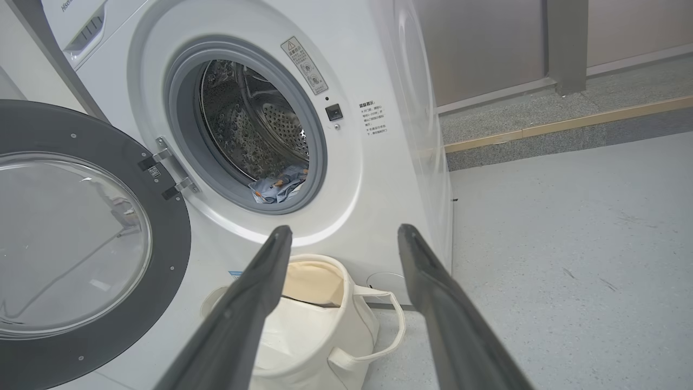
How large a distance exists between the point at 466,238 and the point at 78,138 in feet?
2.87

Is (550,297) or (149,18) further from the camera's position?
(550,297)

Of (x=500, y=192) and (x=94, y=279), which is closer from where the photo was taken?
(x=94, y=279)

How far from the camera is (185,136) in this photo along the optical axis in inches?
21.40

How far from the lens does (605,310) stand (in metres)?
0.47

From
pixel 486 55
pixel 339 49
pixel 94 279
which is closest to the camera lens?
pixel 339 49

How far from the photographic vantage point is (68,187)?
1.419ft

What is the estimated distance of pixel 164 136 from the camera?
553 millimetres

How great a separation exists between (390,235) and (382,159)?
0.500 ft

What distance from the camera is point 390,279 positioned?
21.82 inches

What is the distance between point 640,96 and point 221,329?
4.186 feet

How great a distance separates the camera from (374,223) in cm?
48.2

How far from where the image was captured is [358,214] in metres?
0.48

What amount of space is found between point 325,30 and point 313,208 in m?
0.32

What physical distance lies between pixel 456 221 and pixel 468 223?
0.04m

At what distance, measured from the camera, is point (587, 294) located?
1.645ft

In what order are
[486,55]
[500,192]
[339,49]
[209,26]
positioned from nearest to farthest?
[339,49] < [209,26] < [500,192] < [486,55]

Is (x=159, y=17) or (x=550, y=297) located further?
(x=550, y=297)

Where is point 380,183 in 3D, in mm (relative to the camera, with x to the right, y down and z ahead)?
(59, -16, 431)

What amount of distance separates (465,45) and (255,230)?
1.05 metres

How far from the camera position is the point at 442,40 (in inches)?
41.54

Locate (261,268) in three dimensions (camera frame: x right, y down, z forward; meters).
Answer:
(-0.025, 0.023, 0.082)

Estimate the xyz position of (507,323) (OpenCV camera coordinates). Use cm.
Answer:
(32.0, 25.4, 51.4)
